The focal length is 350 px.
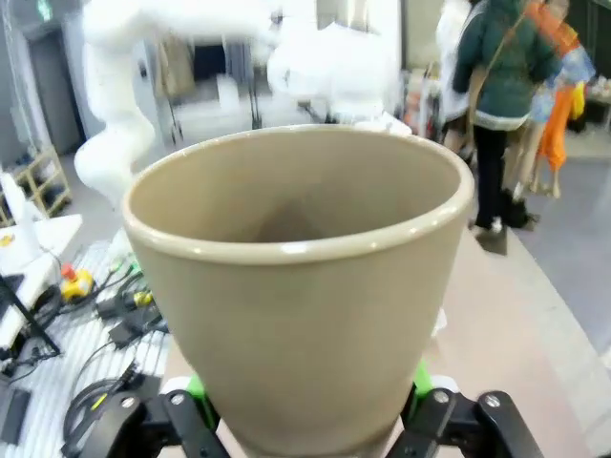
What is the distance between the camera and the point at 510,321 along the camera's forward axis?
496mm

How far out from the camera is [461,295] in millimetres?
554

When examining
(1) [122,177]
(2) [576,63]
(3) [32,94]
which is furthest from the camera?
(3) [32,94]

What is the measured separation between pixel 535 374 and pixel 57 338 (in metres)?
1.01

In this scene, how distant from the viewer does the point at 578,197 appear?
2.25 m

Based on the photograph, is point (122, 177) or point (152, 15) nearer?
point (152, 15)

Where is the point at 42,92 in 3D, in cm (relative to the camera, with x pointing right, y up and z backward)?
(-349.0, 196.3, -330.6)

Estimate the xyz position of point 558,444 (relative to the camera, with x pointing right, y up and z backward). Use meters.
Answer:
(0.338, -0.274, -0.319)

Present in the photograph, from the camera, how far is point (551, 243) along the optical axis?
1.85 metres

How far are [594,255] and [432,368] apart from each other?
212.8 centimetres

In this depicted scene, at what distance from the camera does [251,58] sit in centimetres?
323.4

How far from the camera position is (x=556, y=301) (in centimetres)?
148.7

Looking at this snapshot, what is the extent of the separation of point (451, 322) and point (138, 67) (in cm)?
377.4

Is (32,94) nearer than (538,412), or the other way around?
(538,412)

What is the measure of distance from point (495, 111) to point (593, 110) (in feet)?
12.96

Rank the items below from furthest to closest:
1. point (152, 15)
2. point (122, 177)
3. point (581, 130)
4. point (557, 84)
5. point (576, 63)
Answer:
point (581, 130), point (557, 84), point (576, 63), point (122, 177), point (152, 15)

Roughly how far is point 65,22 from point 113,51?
140.70 inches

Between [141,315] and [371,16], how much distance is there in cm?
381.1

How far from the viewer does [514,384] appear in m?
0.41

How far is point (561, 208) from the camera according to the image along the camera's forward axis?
215.4 cm

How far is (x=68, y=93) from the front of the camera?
386.9 cm

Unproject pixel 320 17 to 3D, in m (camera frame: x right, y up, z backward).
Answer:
(0.141, 2.417, -3.221)

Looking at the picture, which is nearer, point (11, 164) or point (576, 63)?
point (576, 63)
